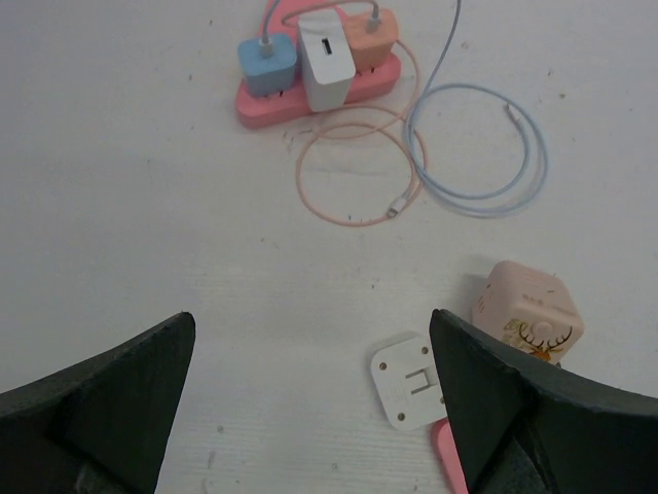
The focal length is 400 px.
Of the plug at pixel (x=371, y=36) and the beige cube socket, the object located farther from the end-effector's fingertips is the plug.
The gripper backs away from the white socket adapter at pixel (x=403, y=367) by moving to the left.
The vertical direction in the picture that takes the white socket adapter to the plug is up.
